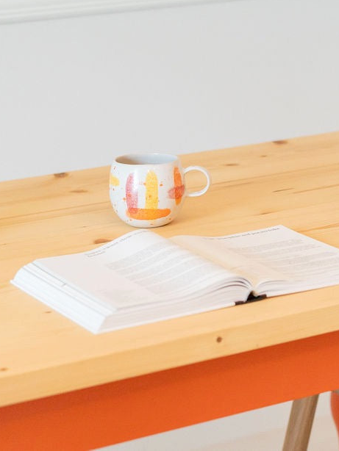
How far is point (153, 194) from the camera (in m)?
2.649
